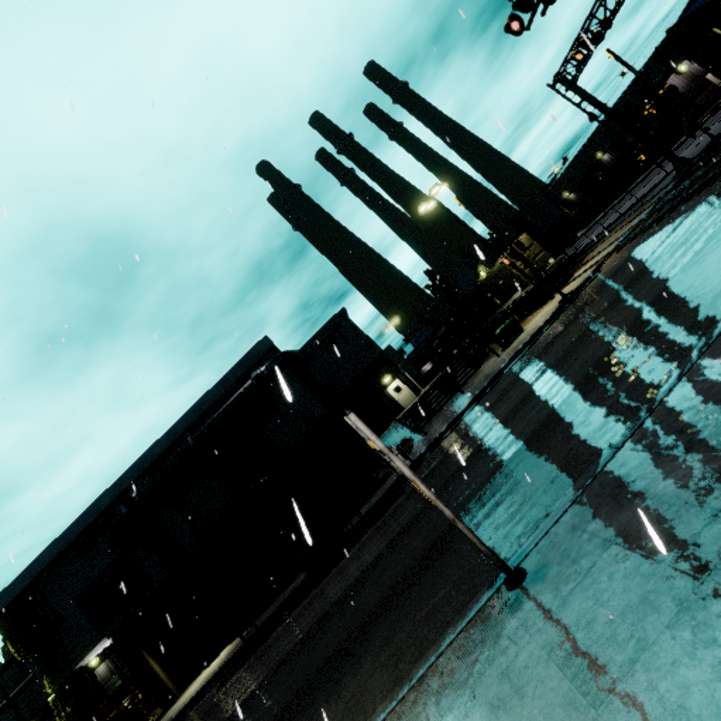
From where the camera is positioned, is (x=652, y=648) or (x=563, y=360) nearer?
(x=652, y=648)

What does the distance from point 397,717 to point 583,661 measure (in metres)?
2.72

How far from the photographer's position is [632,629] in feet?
12.3

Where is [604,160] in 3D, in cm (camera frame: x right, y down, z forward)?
(3095, -2566, 5841)

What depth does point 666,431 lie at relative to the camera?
18.5 feet

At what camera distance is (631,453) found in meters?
5.89

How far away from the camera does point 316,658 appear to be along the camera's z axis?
35.7 ft

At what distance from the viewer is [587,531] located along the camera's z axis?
5.32m

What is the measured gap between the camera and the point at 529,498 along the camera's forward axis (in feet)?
26.6

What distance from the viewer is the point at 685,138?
1795 inches

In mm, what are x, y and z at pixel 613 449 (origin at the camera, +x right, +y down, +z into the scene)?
(3359, 1172, 6313)

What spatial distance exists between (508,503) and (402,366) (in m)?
32.1

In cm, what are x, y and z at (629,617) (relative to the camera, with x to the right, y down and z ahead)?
(216, 206, 387)

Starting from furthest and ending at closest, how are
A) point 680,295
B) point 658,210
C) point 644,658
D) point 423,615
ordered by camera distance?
point 658,210, point 680,295, point 423,615, point 644,658

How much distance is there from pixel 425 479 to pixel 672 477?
1307cm

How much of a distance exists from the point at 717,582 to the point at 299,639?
1292 centimetres

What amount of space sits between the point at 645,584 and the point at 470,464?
956 centimetres

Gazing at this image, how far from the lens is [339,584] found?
1518 centimetres

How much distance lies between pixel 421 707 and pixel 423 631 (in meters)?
2.21

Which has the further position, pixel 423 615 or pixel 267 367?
pixel 267 367

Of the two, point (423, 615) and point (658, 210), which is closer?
point (423, 615)

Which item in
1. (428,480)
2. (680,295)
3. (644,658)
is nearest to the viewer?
(644,658)

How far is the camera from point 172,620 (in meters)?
18.2
